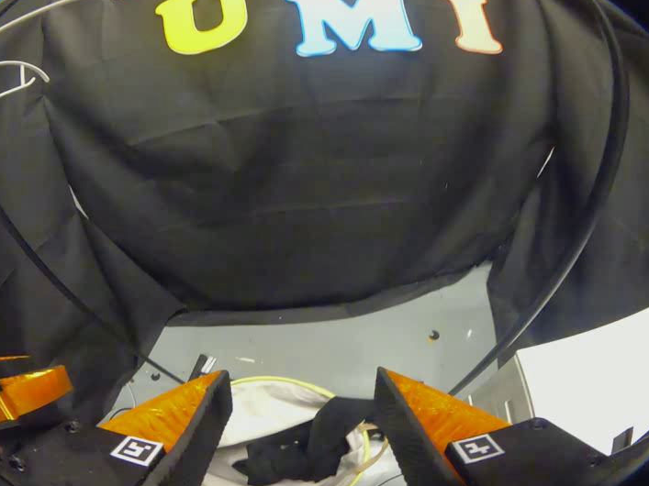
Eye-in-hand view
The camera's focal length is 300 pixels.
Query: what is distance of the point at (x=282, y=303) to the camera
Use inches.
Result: It's 50.4 inches away.
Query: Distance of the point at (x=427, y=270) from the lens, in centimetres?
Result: Approximately 120.4 centimetres.
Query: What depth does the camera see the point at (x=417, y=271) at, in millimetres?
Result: 1209 millimetres.
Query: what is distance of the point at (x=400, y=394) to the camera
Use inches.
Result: The camera is 4.3 inches from the point at (x=400, y=394).
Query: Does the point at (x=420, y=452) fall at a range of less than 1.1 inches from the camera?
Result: No
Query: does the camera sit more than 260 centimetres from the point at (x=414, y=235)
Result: No
